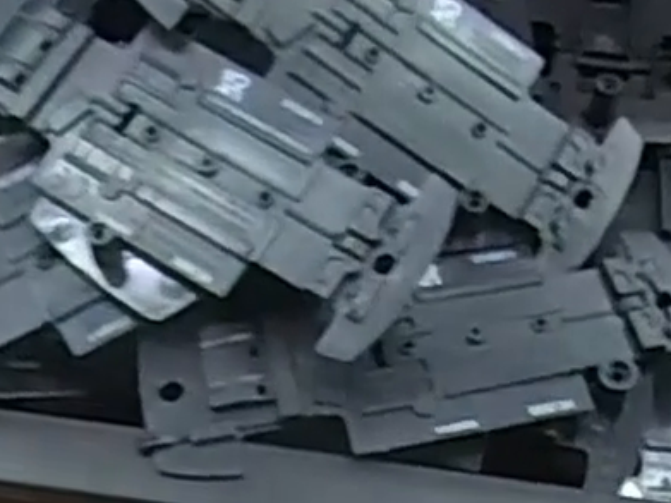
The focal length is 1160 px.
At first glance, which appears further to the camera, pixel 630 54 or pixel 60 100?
pixel 630 54

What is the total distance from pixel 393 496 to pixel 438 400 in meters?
0.02

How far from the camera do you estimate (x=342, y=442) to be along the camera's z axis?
0.805ft

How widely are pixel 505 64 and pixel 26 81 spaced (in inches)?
4.40

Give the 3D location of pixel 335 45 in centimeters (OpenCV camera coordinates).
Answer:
(0.0, -4.7, 27.3)

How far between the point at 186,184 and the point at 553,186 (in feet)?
0.29

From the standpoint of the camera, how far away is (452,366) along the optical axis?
0.25 m

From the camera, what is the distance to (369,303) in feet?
0.80

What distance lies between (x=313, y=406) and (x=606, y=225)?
0.09 meters

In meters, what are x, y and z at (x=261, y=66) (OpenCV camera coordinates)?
(-0.017, -0.042, 0.270)

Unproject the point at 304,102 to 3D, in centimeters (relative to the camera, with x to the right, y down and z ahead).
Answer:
(-0.7, -3.4, 26.6)

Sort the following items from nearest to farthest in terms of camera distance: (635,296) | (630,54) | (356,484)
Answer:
(356,484) → (635,296) → (630,54)

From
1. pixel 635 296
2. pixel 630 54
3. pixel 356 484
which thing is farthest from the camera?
pixel 630 54

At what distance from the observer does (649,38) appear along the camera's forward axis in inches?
12.45

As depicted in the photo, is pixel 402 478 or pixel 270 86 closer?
pixel 402 478

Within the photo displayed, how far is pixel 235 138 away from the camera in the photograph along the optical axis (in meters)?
0.26

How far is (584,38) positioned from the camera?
315 millimetres

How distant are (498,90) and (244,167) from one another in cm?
6.5

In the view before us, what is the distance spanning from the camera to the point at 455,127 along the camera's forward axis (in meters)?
0.28

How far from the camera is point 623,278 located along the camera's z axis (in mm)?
270

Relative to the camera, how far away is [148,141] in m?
0.26

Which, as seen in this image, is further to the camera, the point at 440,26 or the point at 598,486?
the point at 440,26

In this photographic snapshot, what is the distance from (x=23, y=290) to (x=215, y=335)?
43 millimetres
